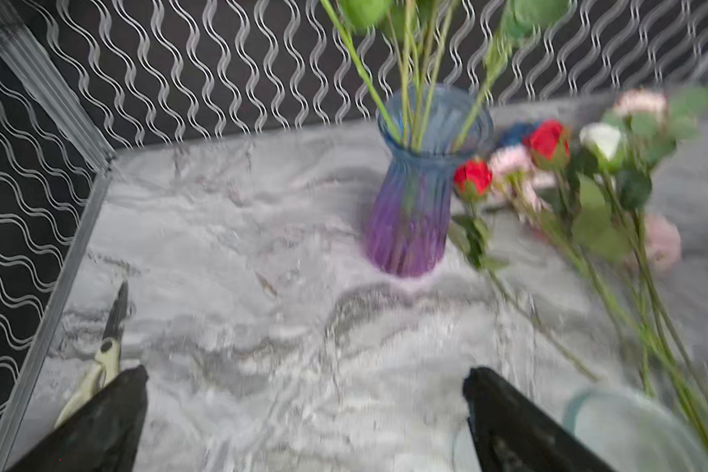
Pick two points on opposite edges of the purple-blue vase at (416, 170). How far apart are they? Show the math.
Physical size ≈ 22.3 cm
Opposite edges: (378, 266), (450, 87)
Apparent size = √((450 − 378)² + (266 − 87)²) = 193 px
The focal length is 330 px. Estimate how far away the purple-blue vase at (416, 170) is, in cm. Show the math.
Distance = focal length × physical size ÷ apparent size = 330 × 22.3 ÷ 193 = 38.1 cm
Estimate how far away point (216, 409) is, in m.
0.382
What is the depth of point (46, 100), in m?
0.562
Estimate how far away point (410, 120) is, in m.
0.309
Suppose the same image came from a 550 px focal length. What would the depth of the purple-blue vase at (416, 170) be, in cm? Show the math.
Distance = focal length × physical size ÷ apparent size = 550 × 22.3 ÷ 193 = 63.5 cm
